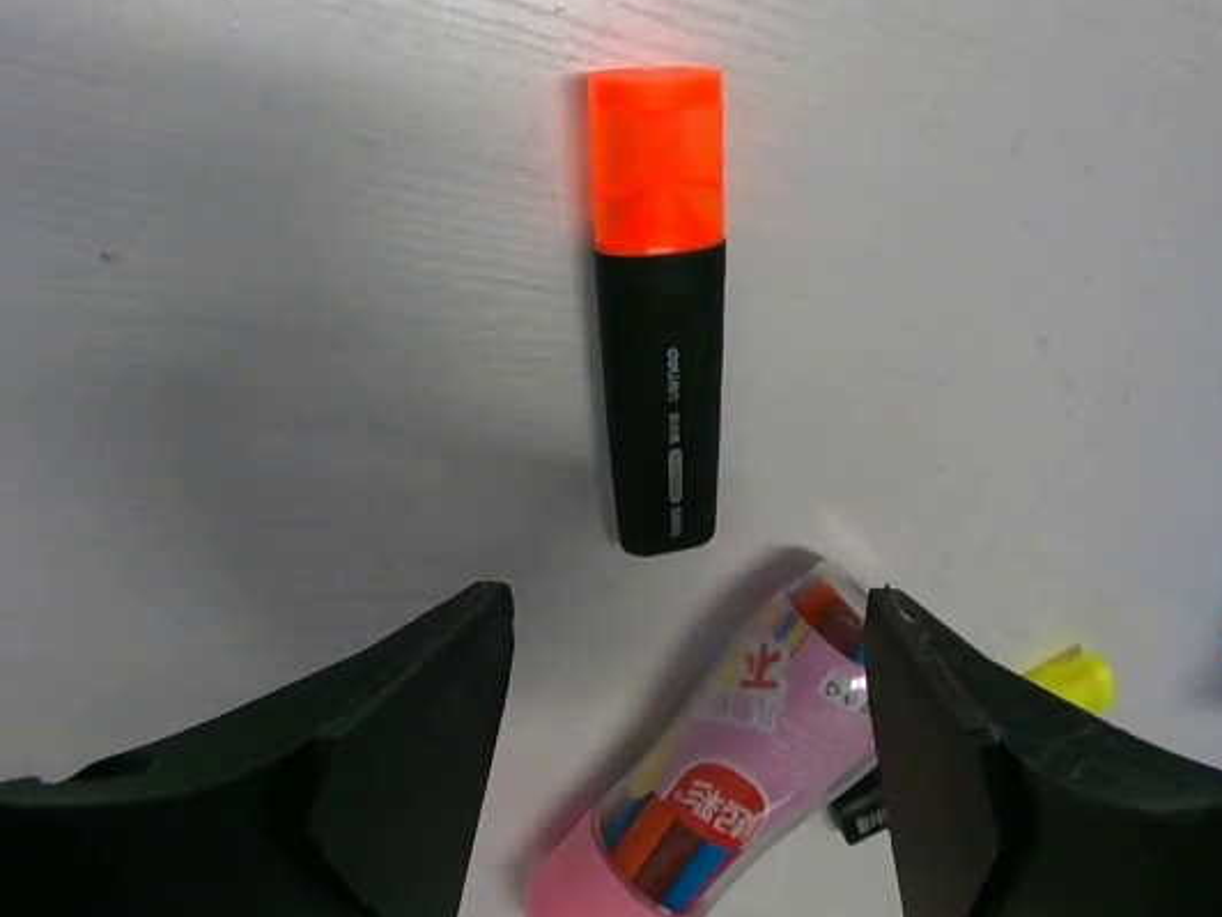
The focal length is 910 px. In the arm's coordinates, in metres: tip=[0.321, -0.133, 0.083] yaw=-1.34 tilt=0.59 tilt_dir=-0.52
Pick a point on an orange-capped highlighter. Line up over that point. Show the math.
Orange-capped highlighter: at (655, 118)
Spot straight below the gripper: (570, 452)
Gap right in the image ≈ 0.016 m
Gap up in the image ≈ 0.071 m
Image right, in the arm's axes = (cos(yaw), sin(yaw)) = (cos(-1.34), sin(-1.34)) = (0.229, -0.973)
Image up, in the arm's axes = (-sin(yaw), cos(yaw)) = (0.973, 0.229)
Move = gap right × image right + gap up × image up = 0.016 × (0.229, -0.973) + 0.071 × (0.973, 0.229) = (0.073, 0.001) m
New position = tip + move = (0.321, -0.133) + (0.073, 0.001) = (0.394, -0.132) m
Length of the move = √(0.073² + 0.001²) = 0.073 m
Lined up before the move (within 0.02 m)? 0.073 ≥ 0.02, so no
